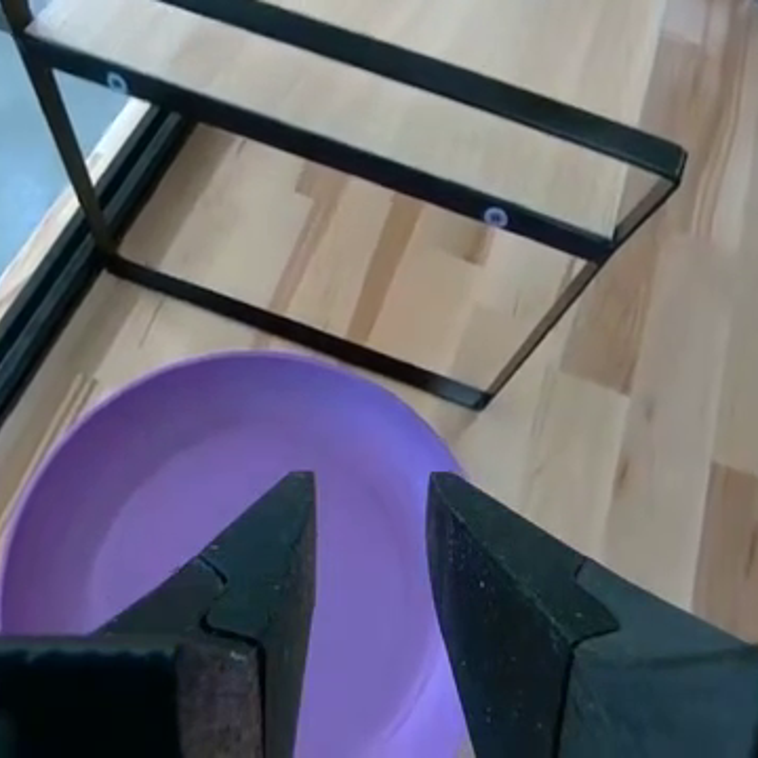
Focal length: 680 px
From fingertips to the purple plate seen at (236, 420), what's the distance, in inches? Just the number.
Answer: 8.4
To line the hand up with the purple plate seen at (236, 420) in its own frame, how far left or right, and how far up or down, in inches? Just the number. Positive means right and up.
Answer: -1.9, -2.7
